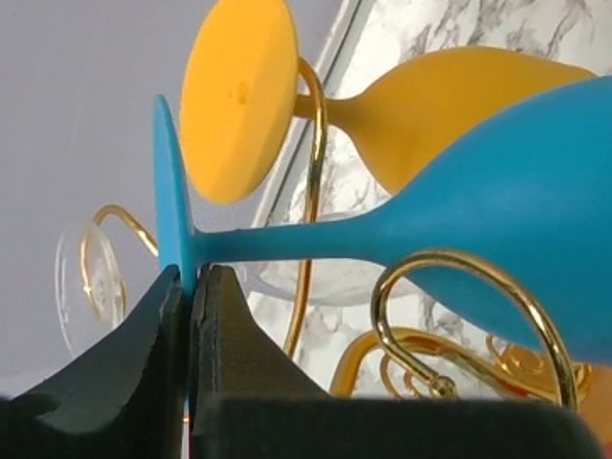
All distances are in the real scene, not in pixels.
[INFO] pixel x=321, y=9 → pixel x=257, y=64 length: 46.6cm
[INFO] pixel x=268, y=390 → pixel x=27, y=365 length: 71.7cm
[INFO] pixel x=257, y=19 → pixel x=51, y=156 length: 42.4cm
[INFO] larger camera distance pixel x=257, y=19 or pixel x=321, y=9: pixel x=321, y=9
